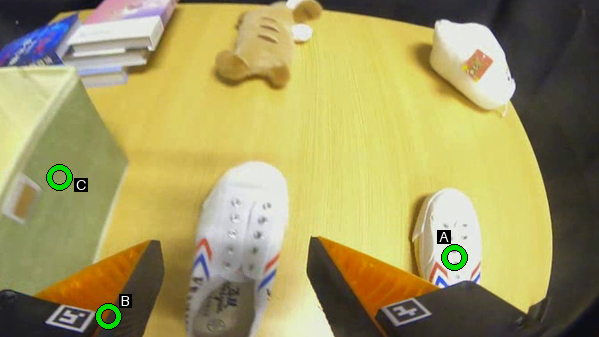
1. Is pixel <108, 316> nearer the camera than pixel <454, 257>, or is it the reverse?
pixel <108, 316>
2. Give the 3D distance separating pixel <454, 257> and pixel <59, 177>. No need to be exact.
15 inches
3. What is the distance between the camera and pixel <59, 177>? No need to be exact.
8 inches
